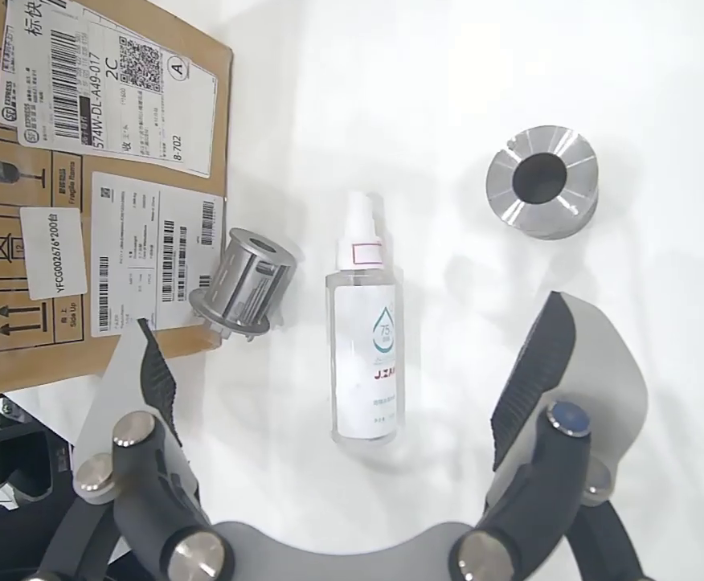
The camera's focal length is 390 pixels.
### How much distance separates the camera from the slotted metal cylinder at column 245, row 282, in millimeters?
258 mm

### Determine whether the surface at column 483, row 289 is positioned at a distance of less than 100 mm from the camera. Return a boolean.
False

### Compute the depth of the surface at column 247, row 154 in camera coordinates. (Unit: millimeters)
311 mm

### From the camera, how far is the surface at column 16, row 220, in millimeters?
217 mm

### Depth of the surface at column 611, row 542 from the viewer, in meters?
0.070 m

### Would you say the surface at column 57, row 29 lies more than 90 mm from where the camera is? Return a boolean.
True

